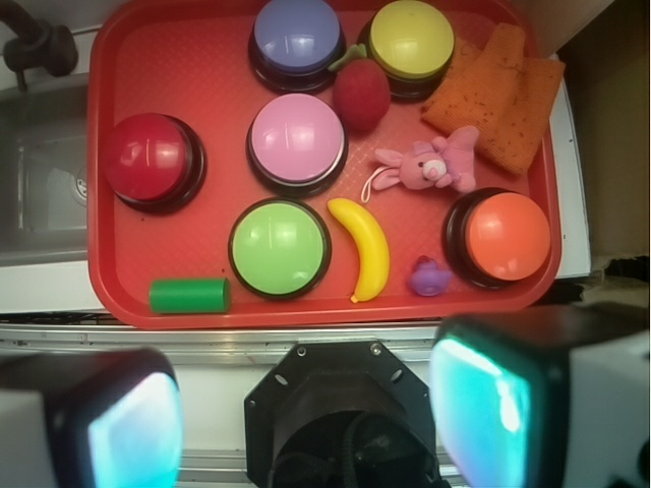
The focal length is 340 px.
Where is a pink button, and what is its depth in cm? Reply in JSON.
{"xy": [296, 139], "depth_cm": 26.8}
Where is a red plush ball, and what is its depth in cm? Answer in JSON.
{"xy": [363, 94], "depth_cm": 26.4}
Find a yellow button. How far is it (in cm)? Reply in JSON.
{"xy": [412, 39], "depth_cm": 27.1}
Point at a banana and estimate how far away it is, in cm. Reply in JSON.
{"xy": [366, 244], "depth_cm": 27.7}
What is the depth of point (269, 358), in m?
0.289
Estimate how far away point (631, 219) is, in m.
0.268
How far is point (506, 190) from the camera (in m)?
0.279
